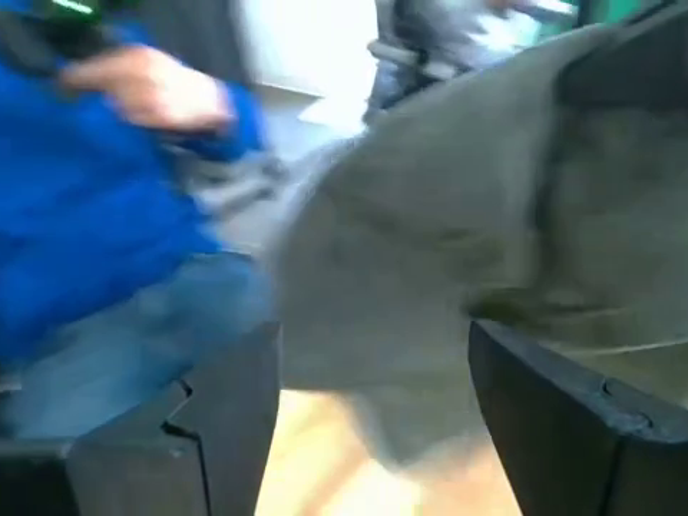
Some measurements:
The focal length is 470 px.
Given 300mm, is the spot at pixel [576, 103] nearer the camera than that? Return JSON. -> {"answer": true}
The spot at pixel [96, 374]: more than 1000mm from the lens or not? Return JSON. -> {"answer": false}
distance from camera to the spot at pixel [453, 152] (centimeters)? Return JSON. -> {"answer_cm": 16.4}
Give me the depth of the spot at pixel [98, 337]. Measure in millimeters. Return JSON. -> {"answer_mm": 632}
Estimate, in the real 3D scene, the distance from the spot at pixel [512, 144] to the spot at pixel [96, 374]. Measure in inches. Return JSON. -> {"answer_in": 24.1}
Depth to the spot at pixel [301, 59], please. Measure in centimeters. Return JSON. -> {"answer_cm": 315.7}
